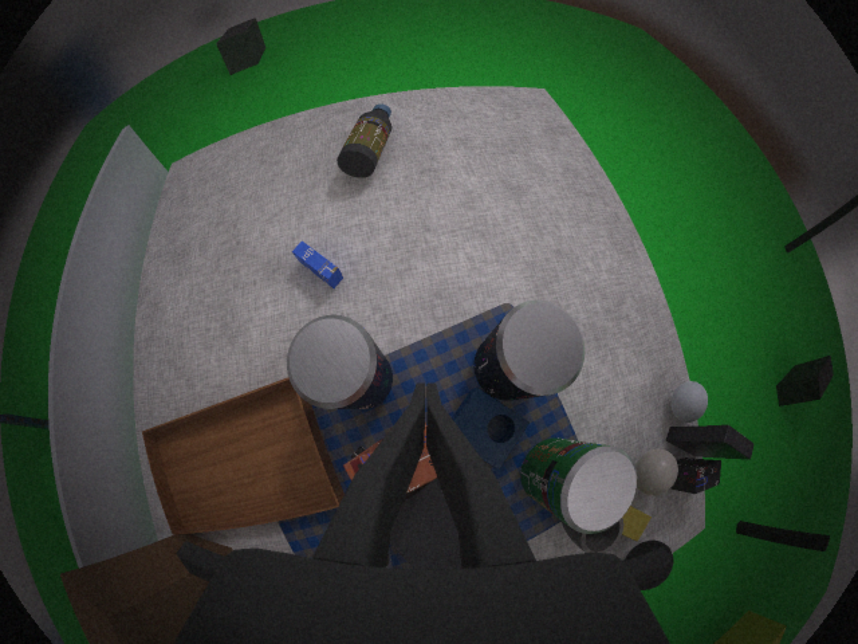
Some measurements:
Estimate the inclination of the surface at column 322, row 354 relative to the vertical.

90 degrees

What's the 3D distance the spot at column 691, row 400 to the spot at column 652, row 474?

10cm

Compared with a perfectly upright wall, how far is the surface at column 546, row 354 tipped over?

90 degrees

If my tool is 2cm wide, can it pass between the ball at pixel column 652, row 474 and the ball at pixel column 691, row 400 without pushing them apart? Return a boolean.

true

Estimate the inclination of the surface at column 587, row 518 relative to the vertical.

90 degrees

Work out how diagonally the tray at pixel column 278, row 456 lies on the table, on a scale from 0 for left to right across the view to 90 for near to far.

22 degrees

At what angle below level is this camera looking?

74 degrees

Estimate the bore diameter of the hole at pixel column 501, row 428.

3cm

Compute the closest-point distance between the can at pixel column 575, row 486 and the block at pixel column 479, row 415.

3cm

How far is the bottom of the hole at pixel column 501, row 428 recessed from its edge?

3cm

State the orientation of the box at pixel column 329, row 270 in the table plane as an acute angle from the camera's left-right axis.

37 degrees

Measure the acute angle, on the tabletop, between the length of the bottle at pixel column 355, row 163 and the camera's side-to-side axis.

79 degrees

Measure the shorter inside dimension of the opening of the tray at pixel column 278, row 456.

13cm

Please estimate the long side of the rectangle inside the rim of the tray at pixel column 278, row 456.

25cm

